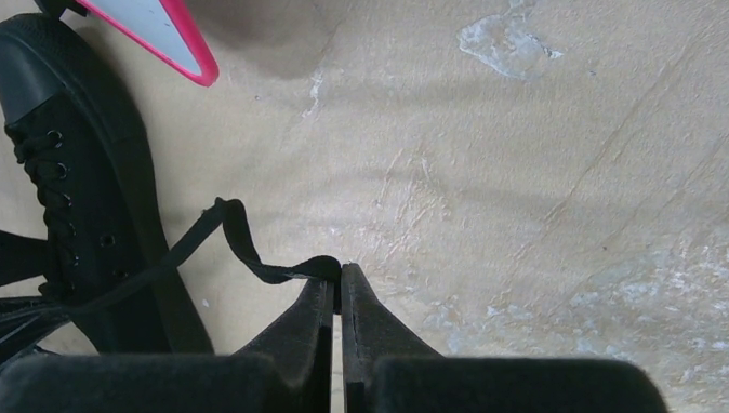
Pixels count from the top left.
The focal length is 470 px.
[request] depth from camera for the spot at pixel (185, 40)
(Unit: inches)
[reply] 6.4in
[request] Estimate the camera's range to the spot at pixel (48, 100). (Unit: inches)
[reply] 9.5in
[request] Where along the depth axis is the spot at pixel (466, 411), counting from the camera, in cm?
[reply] 3.2cm
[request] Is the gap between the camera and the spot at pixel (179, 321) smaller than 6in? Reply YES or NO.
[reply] NO
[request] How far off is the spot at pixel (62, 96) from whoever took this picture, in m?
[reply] 0.241m
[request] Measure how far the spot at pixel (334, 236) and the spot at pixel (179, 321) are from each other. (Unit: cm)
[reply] 12.4cm
